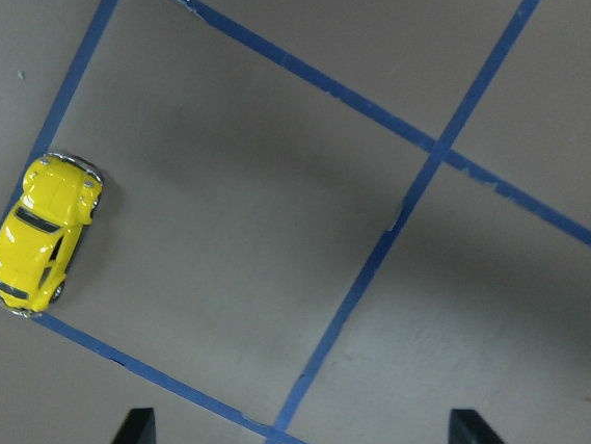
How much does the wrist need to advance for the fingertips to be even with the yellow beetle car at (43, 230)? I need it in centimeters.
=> ~14.9cm
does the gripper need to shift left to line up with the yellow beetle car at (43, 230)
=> yep
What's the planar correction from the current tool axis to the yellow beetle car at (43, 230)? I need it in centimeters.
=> 15.0cm left, 5.3cm up
